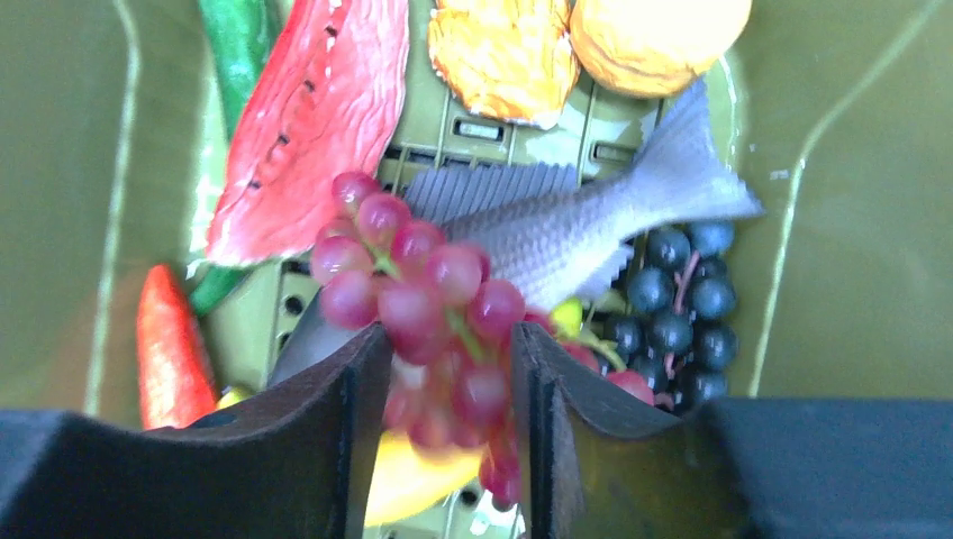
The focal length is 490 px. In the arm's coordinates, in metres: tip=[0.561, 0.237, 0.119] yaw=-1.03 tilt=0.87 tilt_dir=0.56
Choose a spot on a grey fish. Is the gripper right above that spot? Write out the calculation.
Grey fish: at (551, 227)
Where the gripper would land: (450, 330)
Gap right in the image ≈ 0.036 m
Gap up in the image ≈ 0.034 m
Image right, in the arm's axes = (cos(yaw), sin(yaw)) = (cos(-1.03), sin(-1.03)) = (0.515, -0.857)
Image up, in the arm's axes = (-sin(yaw), cos(yaw)) = (0.857, 0.515)
Move = gap right × image right + gap up × image up = 0.036 × (0.515, -0.857) + 0.034 × (0.857, 0.515) = (0.048, -0.013) m
Goal = tip + move = (0.561, 0.237) + (0.048, -0.013) = (0.609, 0.224) m
Length of the move = √(0.048² + (-0.013)²) = 0.050 m
Lined up (within 0.02 m)? 0.050 ≥ 0.02, so no
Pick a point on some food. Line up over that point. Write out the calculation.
Food: at (646, 42)
Where the gripper would land: (450, 330)
Gap right in the image ≈ 0.068 m
Gap up in the image ≈ 0.097 m
Image right, in the arm's axes = (cos(yaw), sin(yaw)) = (cos(-1.03), sin(-1.03)) = (0.515, -0.857)
Image up, in the arm's axes = (-sin(yaw), cos(yaw)) = (0.857, 0.515)
Move = gap right × image right + gap up × image up = 0.068 × (0.515, -0.857) + 0.097 × (0.857, 0.515) = (0.118, -0.008) m
Goal = tip + move = (0.561, 0.237) + (0.118, -0.008) = (0.679, 0.229) m
Length of the move = √(0.118² + (-0.008)²) = 0.118 m
Lined up already (within 0.02 m)? 0.118 ≥ 0.02, so no
